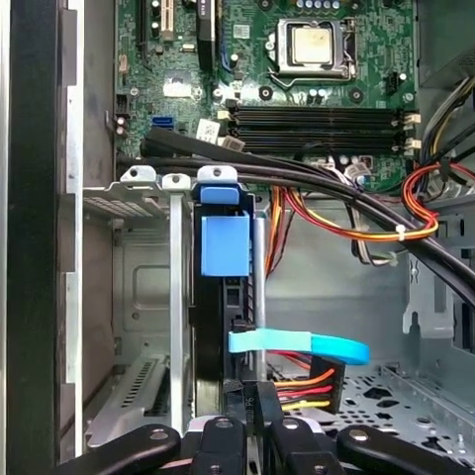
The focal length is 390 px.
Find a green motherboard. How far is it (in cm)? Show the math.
Pixel: (163, 84)
Edge pixels: (116, 78), (415, 78)
Span in pixels = 415 − 116 = 299 px
Actual span ≈ 24.6 cm
Distance from the camera = focal length × actual span ÷ span in pixels = 390 × 24.6 ÷ 299 = 32.1 cm
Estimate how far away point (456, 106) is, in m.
0.310
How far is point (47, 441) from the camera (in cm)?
14.9
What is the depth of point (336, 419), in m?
0.240
